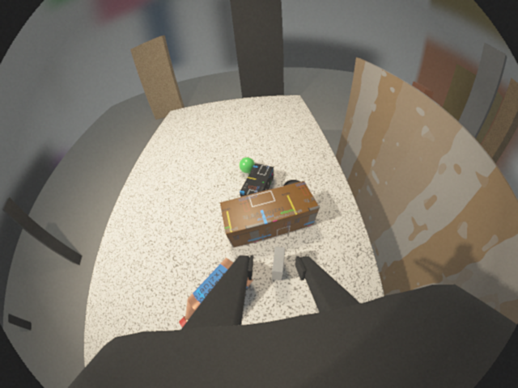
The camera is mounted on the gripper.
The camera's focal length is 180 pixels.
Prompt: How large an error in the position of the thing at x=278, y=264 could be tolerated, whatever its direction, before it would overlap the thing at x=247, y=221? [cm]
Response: roughly 4.5 centimetres

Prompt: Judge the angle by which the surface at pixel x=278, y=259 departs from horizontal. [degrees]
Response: roughly 0°

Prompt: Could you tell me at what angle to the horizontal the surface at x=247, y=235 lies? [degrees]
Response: roughly 90°

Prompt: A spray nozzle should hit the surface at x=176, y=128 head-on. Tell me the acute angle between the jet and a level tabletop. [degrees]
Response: roughly 90°

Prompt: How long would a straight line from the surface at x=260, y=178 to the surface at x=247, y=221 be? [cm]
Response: roughly 13.3 centimetres

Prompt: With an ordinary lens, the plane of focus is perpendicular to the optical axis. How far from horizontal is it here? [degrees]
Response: roughly 38°

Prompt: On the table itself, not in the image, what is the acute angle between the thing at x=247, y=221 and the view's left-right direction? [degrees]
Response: roughly 15°

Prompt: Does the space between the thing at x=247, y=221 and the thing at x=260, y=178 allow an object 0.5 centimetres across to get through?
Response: yes

